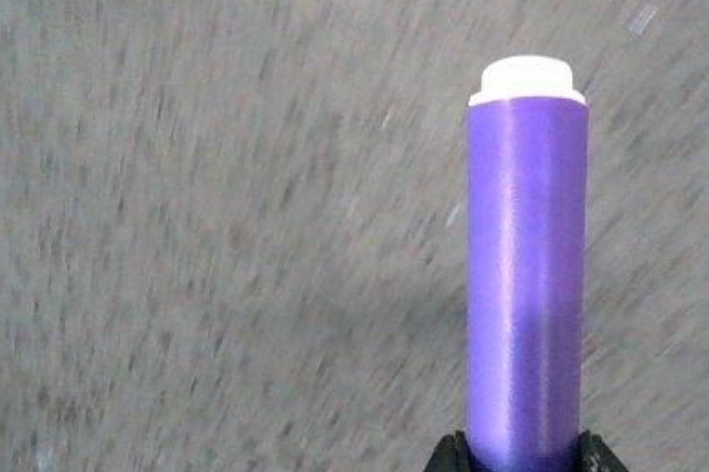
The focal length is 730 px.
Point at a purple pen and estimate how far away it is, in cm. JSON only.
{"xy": [527, 112], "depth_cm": 8.8}
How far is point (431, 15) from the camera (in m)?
0.231
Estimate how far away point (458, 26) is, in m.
0.231
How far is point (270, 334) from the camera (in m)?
0.192
